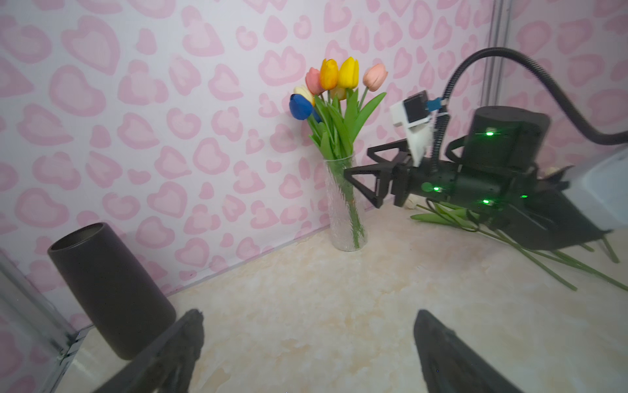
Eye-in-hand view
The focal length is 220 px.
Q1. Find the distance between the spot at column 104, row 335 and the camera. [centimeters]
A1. 34.6 cm

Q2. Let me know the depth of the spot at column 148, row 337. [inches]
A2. 14.7 in

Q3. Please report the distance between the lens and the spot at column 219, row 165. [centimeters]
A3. 47.4 cm

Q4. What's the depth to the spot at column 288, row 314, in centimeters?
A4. 38.9 cm

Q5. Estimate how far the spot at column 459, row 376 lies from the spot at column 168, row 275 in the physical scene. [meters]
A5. 0.588 m

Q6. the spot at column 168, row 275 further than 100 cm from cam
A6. no

